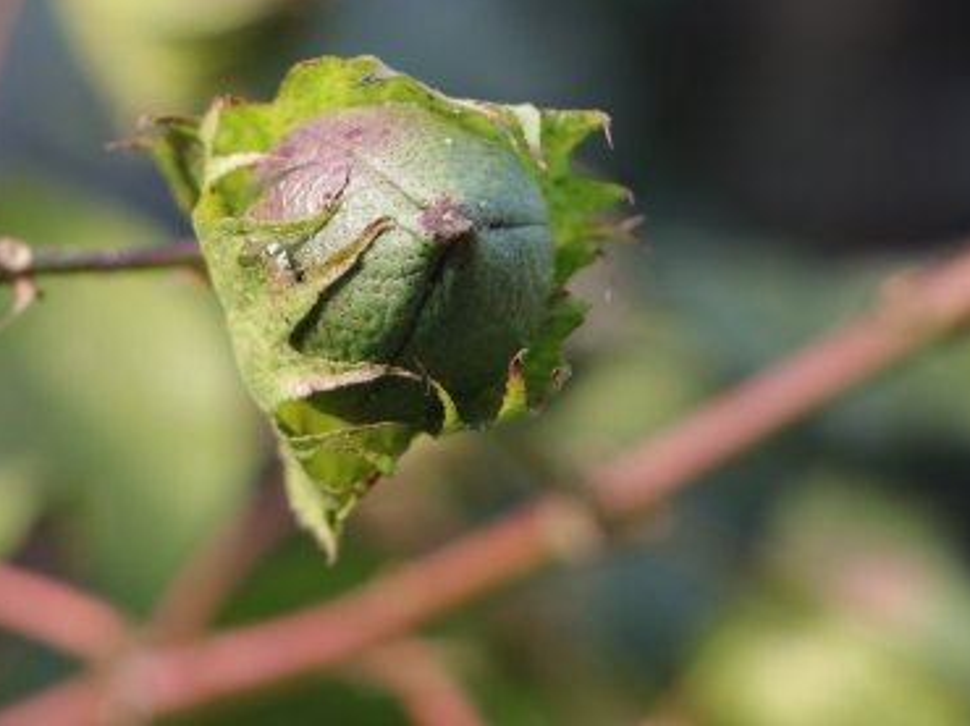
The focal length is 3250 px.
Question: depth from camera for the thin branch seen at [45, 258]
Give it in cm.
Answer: 27.7 centimetres.

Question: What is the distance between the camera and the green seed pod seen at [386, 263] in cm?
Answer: 26.8 centimetres.

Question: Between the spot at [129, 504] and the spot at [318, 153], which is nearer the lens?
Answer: The spot at [318, 153].

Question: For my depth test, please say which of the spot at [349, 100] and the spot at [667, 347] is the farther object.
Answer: The spot at [667, 347].

